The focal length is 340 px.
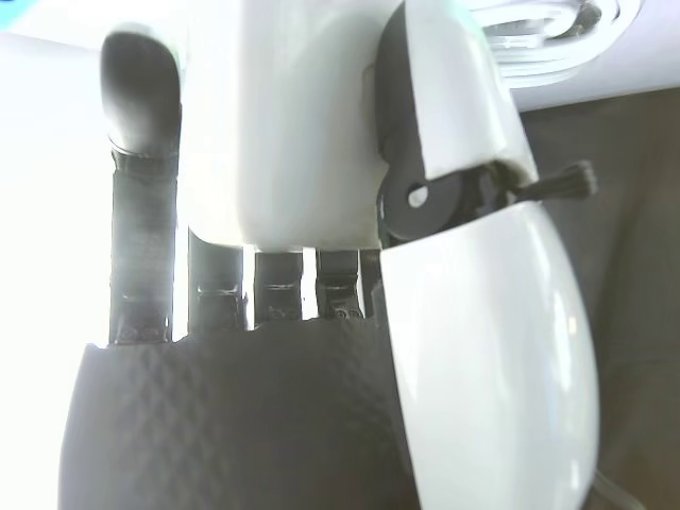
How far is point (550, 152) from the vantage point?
55.6 centimetres

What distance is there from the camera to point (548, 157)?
561mm

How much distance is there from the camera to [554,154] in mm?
554

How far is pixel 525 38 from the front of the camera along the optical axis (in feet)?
0.611

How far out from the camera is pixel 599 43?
0.185 meters
